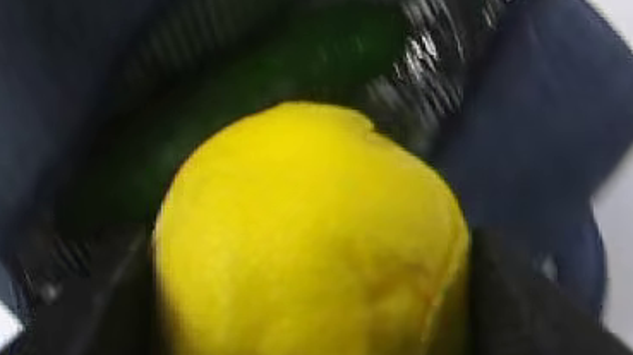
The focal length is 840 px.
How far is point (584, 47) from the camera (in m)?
0.253
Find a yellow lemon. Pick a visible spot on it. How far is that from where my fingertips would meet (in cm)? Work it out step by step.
Where the fingertips would meet: pixel (305, 285), depth ≈ 12.1 cm
Yellow lemon: pixel (313, 247), depth ≈ 9.8 cm
Ahead = object depth - fingertip depth = 9.8 - 12.1 = -2.3 cm
Right of the fingertips ≈ 0.1 cm
Down from the fingertips ≈ -0.9 cm
Distance = √(ahead² + right² + down²) = √((-2.3)² + 0.1² + (-0.9)²) = 2.5 cm
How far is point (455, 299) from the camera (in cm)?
10.5
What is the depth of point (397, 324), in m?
0.099
